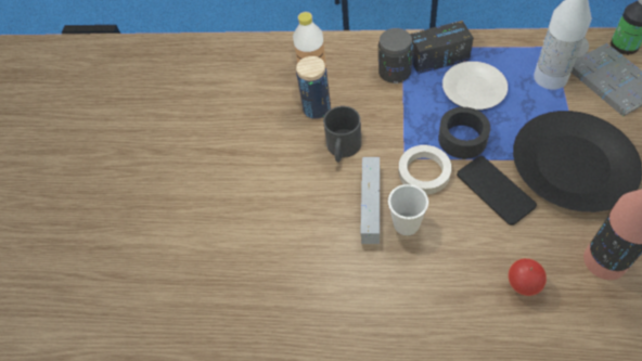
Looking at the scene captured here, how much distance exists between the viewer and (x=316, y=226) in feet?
3.739

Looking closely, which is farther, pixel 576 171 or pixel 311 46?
pixel 311 46

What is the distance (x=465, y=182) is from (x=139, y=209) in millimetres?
686

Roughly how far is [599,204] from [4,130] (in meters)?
1.337

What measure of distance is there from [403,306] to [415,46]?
1.966ft

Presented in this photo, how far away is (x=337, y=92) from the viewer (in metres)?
1.326

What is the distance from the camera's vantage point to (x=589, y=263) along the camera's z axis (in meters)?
1.028

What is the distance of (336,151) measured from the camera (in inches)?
45.39

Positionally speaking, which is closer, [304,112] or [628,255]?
[628,255]

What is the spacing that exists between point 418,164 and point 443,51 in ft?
0.960

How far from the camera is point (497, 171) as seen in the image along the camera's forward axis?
1.157m

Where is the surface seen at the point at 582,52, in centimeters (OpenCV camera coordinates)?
(63.3, -30.8, 131.8)

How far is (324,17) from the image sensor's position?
8.748 ft

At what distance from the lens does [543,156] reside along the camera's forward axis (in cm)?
117.1

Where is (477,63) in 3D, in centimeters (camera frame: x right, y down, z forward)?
(37.5, -27.9, 131.3)

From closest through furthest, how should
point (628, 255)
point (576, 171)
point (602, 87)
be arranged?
point (628, 255), point (576, 171), point (602, 87)

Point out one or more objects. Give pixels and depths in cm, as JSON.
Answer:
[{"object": "plate", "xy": [577, 160], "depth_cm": 115.8}, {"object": "box", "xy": [370, 201], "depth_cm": 110.7}, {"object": "jar", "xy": [313, 87], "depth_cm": 119.0}, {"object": "bottle", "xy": [633, 25], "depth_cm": 123.6}]

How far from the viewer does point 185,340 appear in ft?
3.410
